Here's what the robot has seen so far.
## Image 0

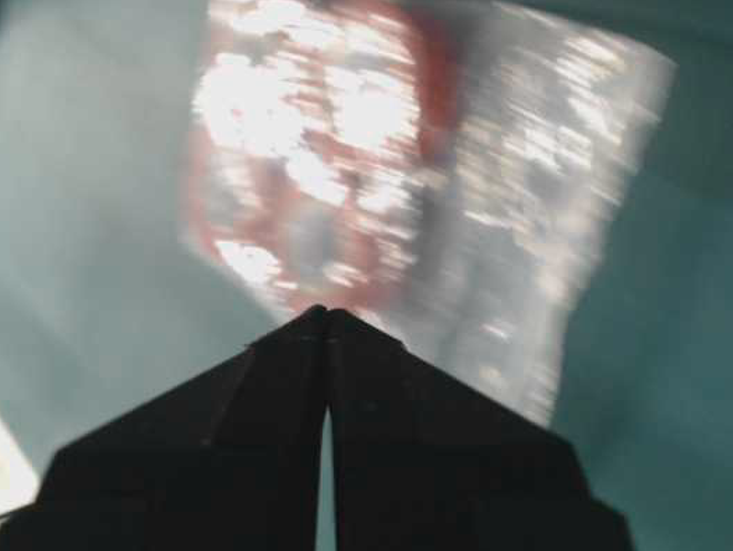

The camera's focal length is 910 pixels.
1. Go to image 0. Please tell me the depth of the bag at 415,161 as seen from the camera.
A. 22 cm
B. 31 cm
B. 31 cm
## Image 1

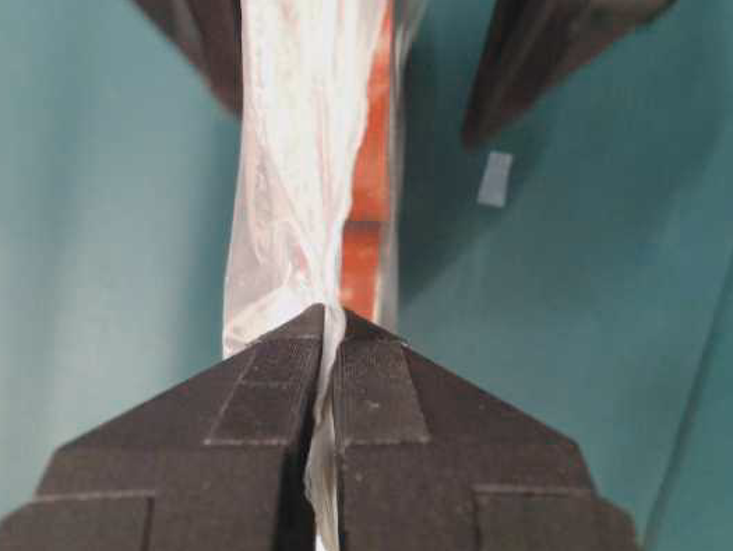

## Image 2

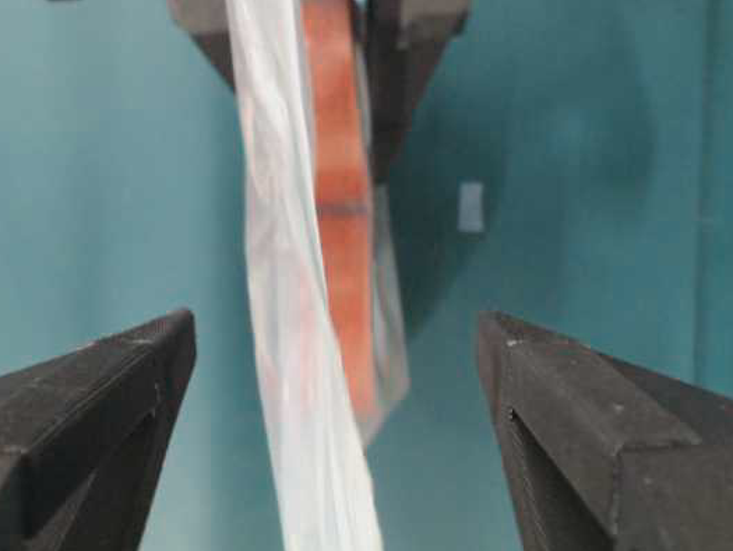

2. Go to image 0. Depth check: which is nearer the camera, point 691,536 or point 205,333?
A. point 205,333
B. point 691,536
B. point 691,536
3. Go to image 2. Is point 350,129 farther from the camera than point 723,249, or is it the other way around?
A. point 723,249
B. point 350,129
A. point 723,249
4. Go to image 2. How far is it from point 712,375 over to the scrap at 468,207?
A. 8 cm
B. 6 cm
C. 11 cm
C. 11 cm
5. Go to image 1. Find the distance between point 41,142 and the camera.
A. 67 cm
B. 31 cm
B. 31 cm
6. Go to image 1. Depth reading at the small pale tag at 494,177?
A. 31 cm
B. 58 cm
A. 31 cm
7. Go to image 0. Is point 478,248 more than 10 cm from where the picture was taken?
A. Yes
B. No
A. Yes
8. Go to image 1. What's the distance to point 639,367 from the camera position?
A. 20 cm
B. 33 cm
B. 33 cm
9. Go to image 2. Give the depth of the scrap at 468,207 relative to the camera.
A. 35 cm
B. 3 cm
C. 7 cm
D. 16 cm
A. 35 cm
